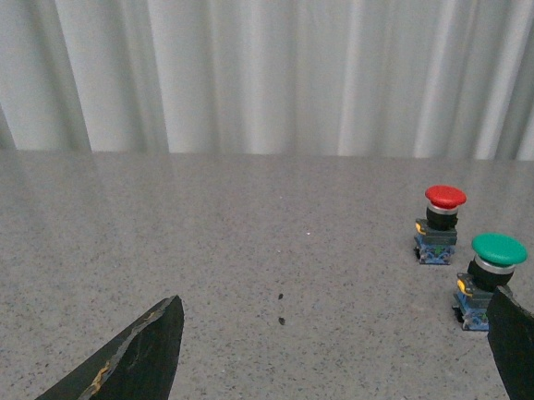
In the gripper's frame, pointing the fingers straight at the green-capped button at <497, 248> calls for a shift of 14 centimeters right and 8 centimeters down.
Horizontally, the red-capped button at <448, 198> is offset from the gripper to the right.
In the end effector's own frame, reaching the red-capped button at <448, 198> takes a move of 14 centimeters right, 8 centimeters down and 24 centimeters forward.
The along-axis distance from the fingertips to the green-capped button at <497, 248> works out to 15 centimeters.
